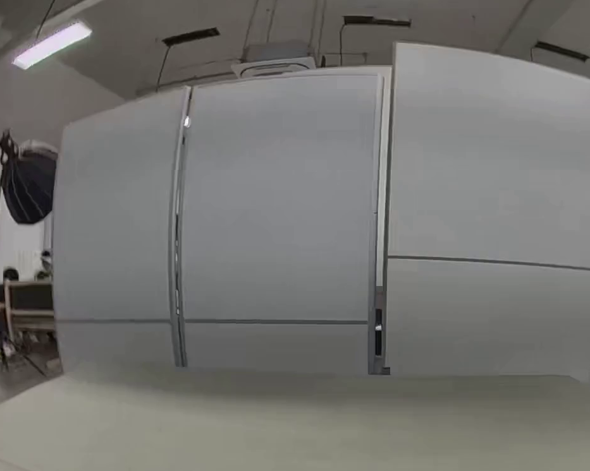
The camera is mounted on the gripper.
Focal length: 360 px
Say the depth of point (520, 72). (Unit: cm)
153.4
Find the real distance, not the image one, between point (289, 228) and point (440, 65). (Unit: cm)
108.8
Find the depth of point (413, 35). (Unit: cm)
646.6
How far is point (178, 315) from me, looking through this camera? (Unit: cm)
179.4
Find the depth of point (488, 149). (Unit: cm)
153.1
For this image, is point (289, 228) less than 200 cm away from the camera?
Yes.
